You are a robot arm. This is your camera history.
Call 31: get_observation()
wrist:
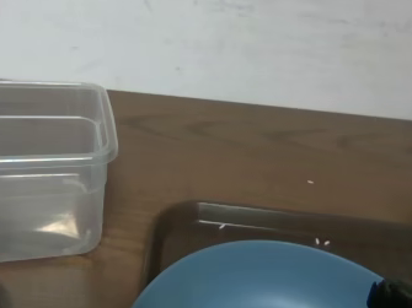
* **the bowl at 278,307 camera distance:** 29.9 cm
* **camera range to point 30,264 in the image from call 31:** 29.9 cm
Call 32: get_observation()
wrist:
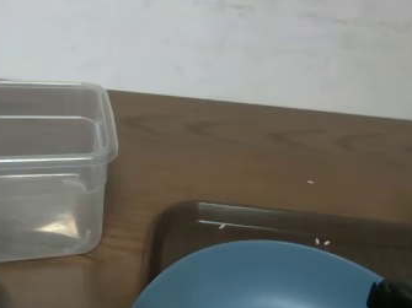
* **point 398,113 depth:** 65.2 cm
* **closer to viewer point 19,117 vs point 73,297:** Point 73,297
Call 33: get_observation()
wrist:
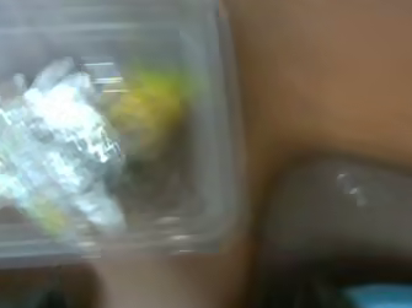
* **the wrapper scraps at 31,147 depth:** 26.2 cm
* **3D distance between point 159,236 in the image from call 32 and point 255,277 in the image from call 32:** 9.3 cm
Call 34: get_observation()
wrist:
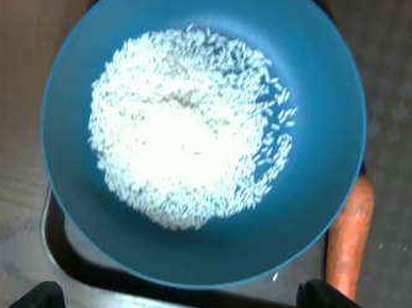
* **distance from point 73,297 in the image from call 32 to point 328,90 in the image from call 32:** 48.8 cm
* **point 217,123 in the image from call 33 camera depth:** 29.0 cm
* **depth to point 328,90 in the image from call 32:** 62.3 cm
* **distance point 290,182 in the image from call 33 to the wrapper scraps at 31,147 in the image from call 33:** 18.0 cm
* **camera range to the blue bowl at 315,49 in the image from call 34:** 26.9 cm
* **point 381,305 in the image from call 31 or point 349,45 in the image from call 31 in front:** Point 381,305 in the image from call 31
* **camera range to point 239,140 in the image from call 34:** 29.5 cm
